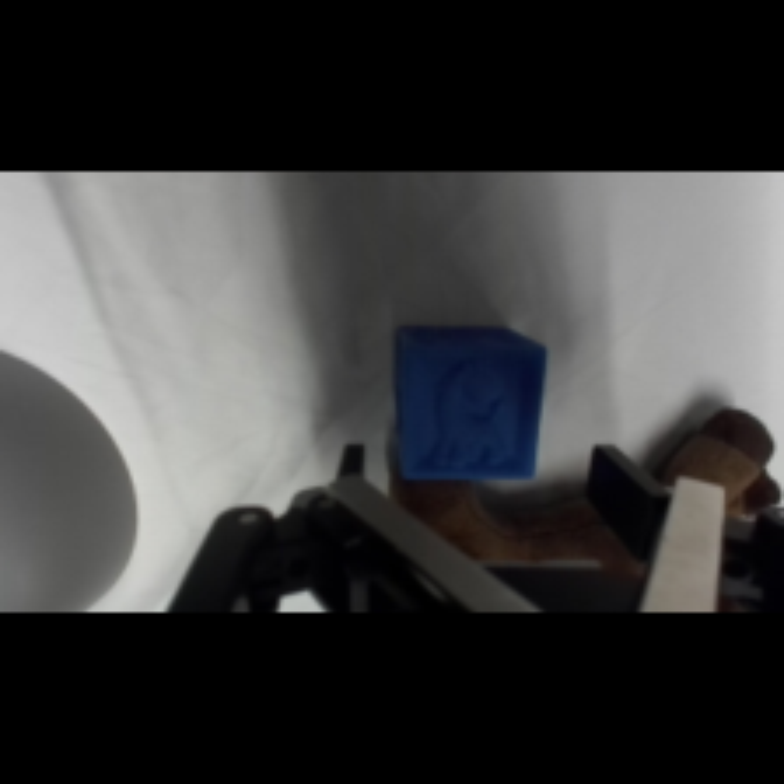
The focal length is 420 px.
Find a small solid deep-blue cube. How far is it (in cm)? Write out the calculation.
Pixel: (470, 400)
Endpoints: (397, 402), (540, 402)
Apparent size = 540 - 397 = 143 px
True size: about 5.7 cm
Distance = focal length * true size / apparent size = 420 * 5.7 / 143 = 16.7 cm
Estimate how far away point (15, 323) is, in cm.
20.4
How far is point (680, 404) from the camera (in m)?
0.22
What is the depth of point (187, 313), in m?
0.20
